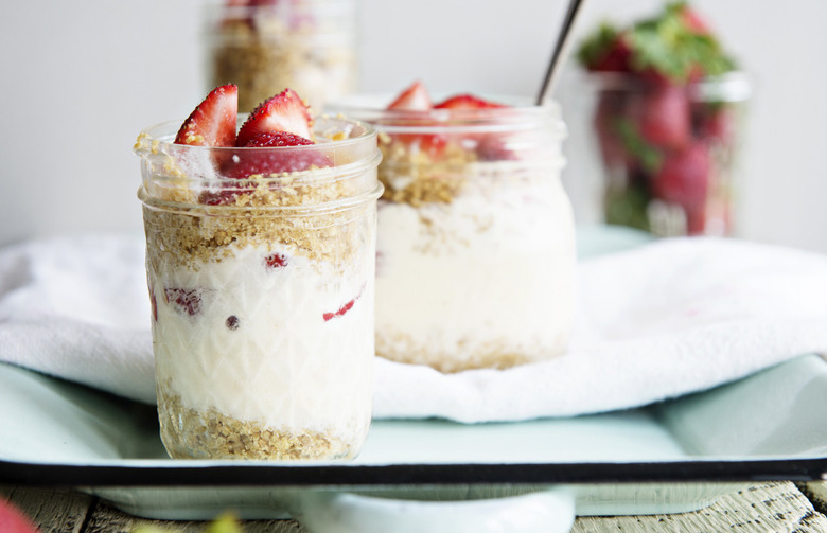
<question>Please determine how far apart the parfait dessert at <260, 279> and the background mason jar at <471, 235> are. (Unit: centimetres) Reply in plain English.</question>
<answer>Straight line: 10.6cm.</answer>
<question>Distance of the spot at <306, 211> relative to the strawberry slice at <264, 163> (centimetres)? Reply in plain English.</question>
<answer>roughly 1.7cm</answer>
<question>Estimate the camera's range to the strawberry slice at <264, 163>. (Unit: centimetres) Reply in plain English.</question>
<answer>About 37.4cm.</answer>
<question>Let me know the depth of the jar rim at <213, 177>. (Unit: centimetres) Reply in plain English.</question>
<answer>About 37.5cm from the camera.</answer>
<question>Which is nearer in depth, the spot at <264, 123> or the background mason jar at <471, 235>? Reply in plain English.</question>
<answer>The nearer one is the spot at <264, 123>.</answer>
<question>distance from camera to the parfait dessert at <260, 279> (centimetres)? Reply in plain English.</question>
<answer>Its depth is about 37.7cm.</answer>
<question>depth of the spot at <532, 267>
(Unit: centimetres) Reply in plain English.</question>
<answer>Looks like 47.2cm.</answer>
